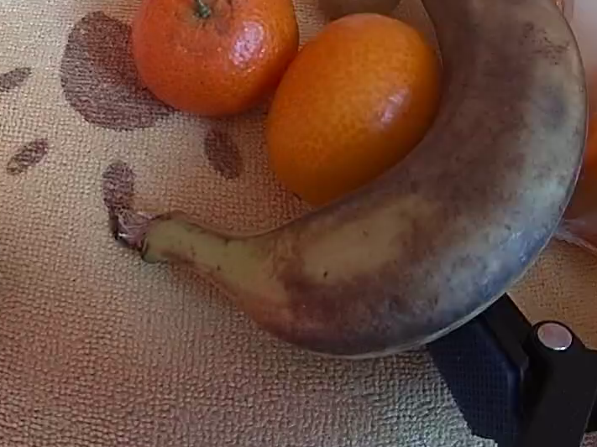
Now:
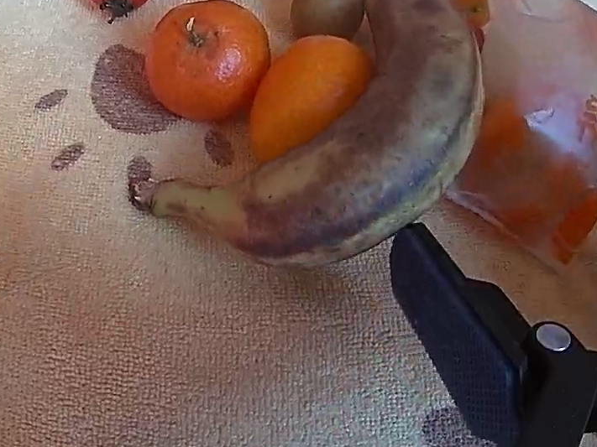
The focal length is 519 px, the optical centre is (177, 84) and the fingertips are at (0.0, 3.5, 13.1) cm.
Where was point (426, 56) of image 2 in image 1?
[529, 69]
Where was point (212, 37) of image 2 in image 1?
[223, 6]
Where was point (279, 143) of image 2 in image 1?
[314, 165]
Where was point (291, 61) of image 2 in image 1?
[329, 46]
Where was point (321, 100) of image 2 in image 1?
[374, 107]
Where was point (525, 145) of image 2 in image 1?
out of view
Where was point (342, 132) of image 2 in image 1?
[428, 181]
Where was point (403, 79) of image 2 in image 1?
[502, 101]
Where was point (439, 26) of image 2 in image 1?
[536, 23]
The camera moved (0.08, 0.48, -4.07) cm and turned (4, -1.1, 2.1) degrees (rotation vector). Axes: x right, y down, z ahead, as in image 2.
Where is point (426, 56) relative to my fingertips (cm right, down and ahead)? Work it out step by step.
In image 1: (529, 69)
Lens distortion: too large to triangulate
Estimated depth ≈ 11.8 cm
Right of the camera ≈ 6.2 cm
Down from the camera ≈ -0.7 cm
Offset = (right, down, depth) - fingertips = (6.2, -0.7, 11.8) - (0.0, 3.5, 13.1) = (6.2, -4.2, -1.3) cm
Between the fingers? no
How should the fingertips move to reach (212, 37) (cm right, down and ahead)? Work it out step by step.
In image 1: (223, 6)
Lens distortion: small
With the camera's turn undone = (223, 6) rotated by (-4, 1.1, -2.1) degrees = (230, 41)
Shift in x = 230 - 212 = 18 px
Pixels from centre = 230 - 177 = 53 px
Depth = (focal length · move right - pixels from centre · move ahead) / shift = (519 · 0.08 - 53 · (-4.07)) / 18 = (41.52 - (-215.71)) / 18 = 257.23 / 18 = 14.3 cm
Right of the camera = (x - centre x) · depth / focal length = (212 - 177) · 14.3 / 519 = 1.0 cm
Down from the camera = (y - centre y) · depth / focal length = (37 - 84) · 14.3 / 519 = -1.3 cm
Offset = (right, down, depth) - fingertips = (1.0, -1.3, 14.3) - (0.0, 3.5, 13.1) = (1.0, -4.8, 1.2) cm
Between the fingers? no
